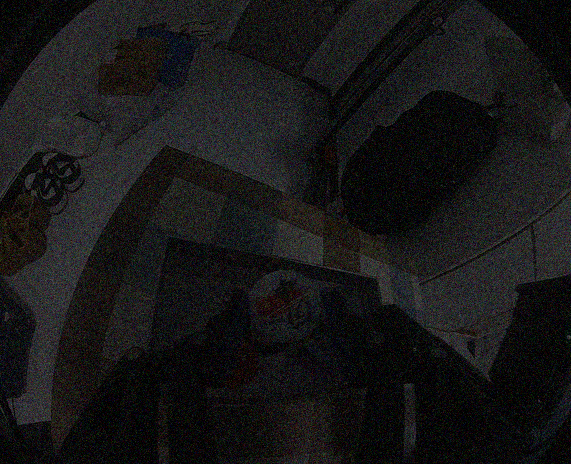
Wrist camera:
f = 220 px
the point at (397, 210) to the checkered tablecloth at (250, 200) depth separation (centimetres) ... 20.1
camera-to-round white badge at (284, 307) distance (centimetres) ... 11.6
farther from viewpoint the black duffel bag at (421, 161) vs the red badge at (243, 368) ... black duffel bag
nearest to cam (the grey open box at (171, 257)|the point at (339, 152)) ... grey open box at (171, 257)
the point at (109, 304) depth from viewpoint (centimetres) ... 12.6
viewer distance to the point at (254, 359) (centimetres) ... 16.0
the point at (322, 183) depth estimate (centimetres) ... 100.5
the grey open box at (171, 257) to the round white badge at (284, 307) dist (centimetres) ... 8.8
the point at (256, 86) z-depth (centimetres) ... 129.1
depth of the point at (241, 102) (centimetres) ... 109.6
